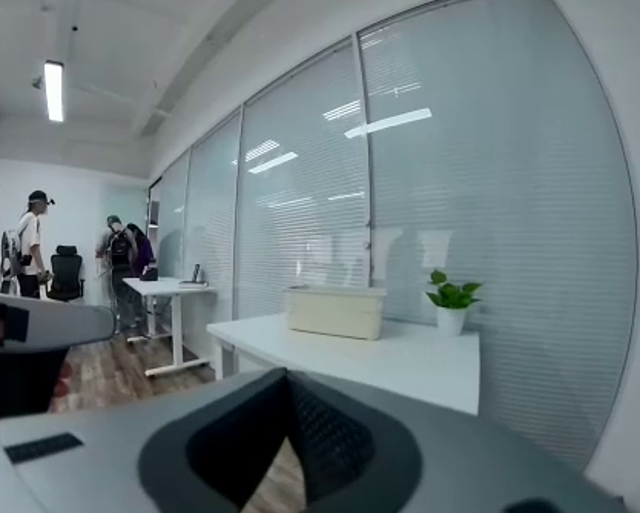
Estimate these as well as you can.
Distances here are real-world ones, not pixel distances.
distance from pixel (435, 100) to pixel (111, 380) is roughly 2.77 meters
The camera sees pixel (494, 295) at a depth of 0.77 meters.
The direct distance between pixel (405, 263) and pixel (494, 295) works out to 0.37 meters.
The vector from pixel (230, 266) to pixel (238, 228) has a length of 0.31 meters.
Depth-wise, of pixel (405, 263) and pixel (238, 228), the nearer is pixel (405, 263).
